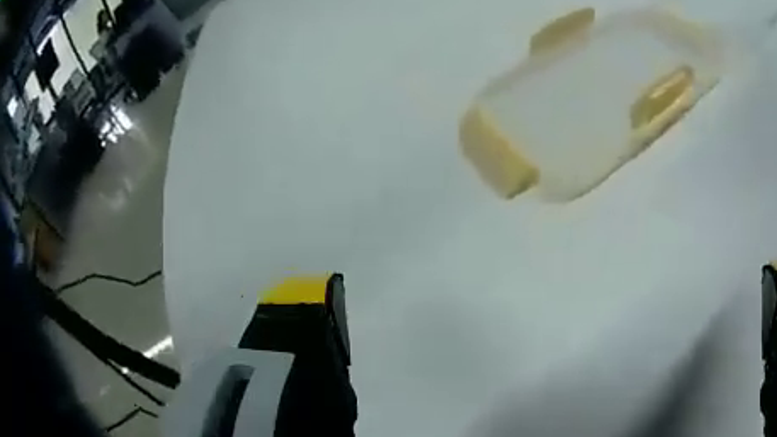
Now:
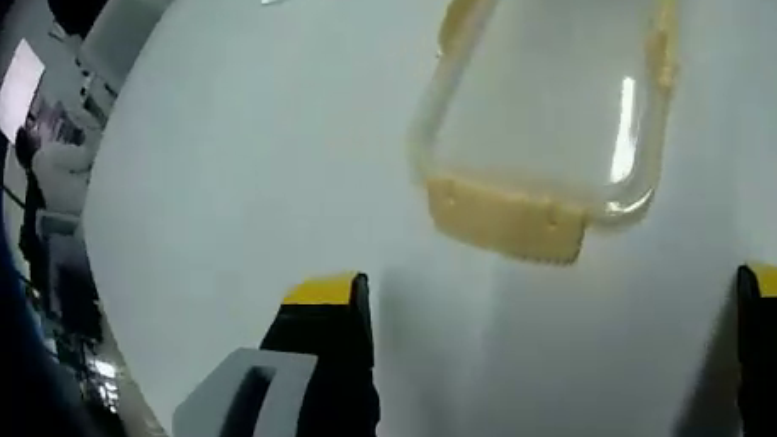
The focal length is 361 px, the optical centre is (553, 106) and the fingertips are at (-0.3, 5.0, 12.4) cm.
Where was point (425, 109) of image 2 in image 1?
[496, 82]
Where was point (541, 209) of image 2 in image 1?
[509, 152]
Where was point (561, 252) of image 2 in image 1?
[507, 187]
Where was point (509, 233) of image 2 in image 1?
[486, 160]
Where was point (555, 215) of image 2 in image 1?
[515, 159]
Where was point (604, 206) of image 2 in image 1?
[553, 179]
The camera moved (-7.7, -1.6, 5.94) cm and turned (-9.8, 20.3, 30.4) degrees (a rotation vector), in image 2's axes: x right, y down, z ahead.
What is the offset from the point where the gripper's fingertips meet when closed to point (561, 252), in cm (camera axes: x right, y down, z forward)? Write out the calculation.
In image 1: (507, 187)
Lens distortion: small
Corrected for the turn = (507, 187) rotated by (9.8, -20.3, -30.4) degrees = (411, 178)
Parallax in x = 411 - 561 = -150 px
Pixels from centre = 411 - 553 = -142 px
Depth = (focal length · move right - pixels from centre · move ahead) / parallax = (361 · (-7.7) - (-142) · 5.94) / (-150) = (-2779.7 - (-843.48)) / (-150) = -1936.22 / (-150) = 12.9 cm
Right of the camera ≈ 0.3 cm
Down from the camera ≈ 5.5 cm
Offset = (right, down, depth) - fingertips = (0.3, 5.5, 12.9) - (-0.3, 5.0, 12.4) = (0.6, 0.5, 0.5) cm
Between the fingers? yes
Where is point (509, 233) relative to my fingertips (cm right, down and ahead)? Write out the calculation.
In image 1: (486, 160)
Lens distortion: small
Corrected for the turn = (486, 160) rotated by (9.8, -20.3, -30.4) degrees = (373, 168)
Parallax in x = 373 - 509 = -136 px
Pixels from centre = 373 - 553 = -180 px
Depth = (focal length · move right - pixels from centre · move ahead) / parallax = (361 · (-7.7) - (-180) · 5.94) / (-136) = (-2779.7 - (-1069.2)) / (-136) = -1710.5 / (-136) = 12.6 cm
Right of the camera ≈ -1.6 cm
Down from the camera ≈ 4.6 cm
Offset = (right, down, depth) - fingertips = (-1.6, 4.6, 12.6) - (-0.3, 5.0, 12.4) = (-1.3, -0.4, 0.2) cm
Between the fingers? yes
